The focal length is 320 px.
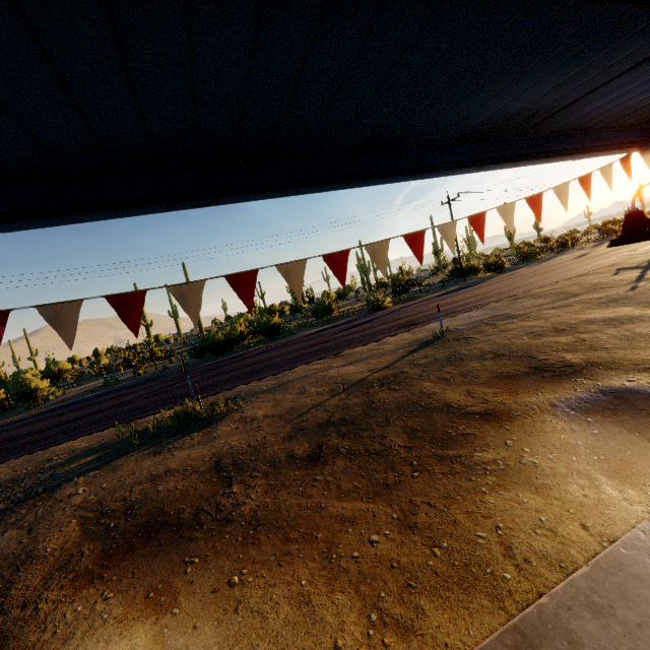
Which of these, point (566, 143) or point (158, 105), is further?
point (566, 143)

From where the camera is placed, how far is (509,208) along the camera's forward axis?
426 centimetres

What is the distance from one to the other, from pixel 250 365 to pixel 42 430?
7.86m

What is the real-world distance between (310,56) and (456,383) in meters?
6.83

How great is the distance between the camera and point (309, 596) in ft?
10.4

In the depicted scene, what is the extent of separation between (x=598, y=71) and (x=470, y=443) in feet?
15.3

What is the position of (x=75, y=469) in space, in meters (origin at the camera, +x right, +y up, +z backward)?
(-5.72, -3.32, -7.46)

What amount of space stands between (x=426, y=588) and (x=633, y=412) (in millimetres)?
4405

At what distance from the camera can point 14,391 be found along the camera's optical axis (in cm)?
1864

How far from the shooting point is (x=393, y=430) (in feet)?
19.5

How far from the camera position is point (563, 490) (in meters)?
3.82

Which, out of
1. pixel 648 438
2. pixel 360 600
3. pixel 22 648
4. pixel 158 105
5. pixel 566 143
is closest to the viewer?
pixel 158 105

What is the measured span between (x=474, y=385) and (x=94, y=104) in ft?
24.1

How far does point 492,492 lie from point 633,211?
3.48 meters

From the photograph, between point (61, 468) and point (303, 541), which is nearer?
point (303, 541)

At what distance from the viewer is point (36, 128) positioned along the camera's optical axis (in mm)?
2016

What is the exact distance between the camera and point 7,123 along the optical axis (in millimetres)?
1918

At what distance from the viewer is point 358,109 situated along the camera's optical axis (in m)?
2.68

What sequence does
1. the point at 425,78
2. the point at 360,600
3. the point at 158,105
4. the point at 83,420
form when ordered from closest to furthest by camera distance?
the point at 158,105
the point at 425,78
the point at 360,600
the point at 83,420

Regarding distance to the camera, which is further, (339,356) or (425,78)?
(339,356)

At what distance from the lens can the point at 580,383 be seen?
6152 millimetres

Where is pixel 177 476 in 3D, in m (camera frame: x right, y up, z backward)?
(-2.74, -2.81, -6.02)

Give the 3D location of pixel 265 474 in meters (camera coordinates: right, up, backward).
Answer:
(-1.00, -2.52, -5.47)
